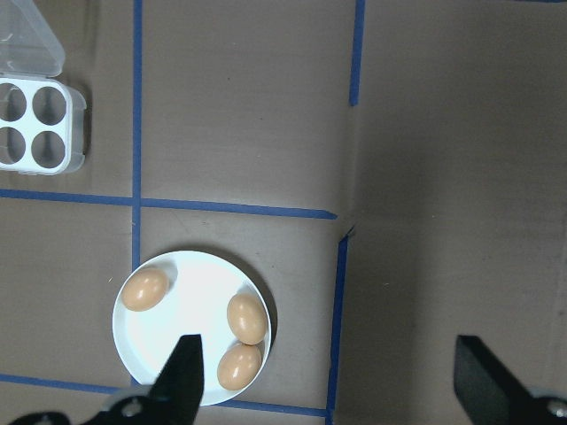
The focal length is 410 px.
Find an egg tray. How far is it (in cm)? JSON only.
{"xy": [42, 111], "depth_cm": 44.8}
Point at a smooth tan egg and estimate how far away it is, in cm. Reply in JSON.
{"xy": [246, 316], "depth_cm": 43.7}
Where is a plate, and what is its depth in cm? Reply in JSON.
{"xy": [205, 281], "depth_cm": 46.9}
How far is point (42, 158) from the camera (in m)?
0.46
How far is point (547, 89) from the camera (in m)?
0.42
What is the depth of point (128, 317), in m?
0.48
